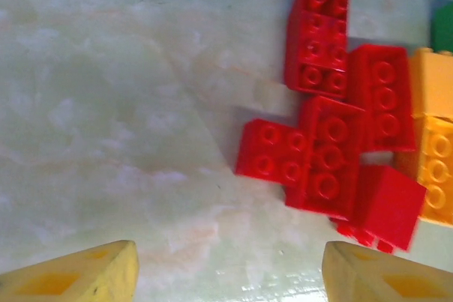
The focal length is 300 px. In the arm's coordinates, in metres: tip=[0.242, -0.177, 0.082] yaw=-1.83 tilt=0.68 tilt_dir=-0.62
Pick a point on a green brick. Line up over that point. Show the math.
Green brick: pixel (448, 25)
Spot straight below the gripper: (194, 213)
Gap right in the image ~ 0.170 m
Gap up in the image ~ 0.128 m
Image right, in the arm's axes = (cos(yaw), sin(yaw)) = (cos(-1.83), sin(-1.83)) = (-0.256, -0.967)
Image up, in the arm's axes = (-sin(yaw), cos(yaw)) = (0.967, -0.256)
Move = gap right * image right + gap up * image up = 0.170 * (-0.256, -0.967) + 0.128 * (0.967, -0.256) = (0.080, -0.197) m
Target = tip + move = (0.242, -0.177) + (0.080, -0.197) = (0.322, -0.374) m
Distance to move = sqrt(0.080**2 + (-0.197)**2) = 0.213 m
Lined up before the move (within 0.02 m)? 0.213 >= 0.02, so no
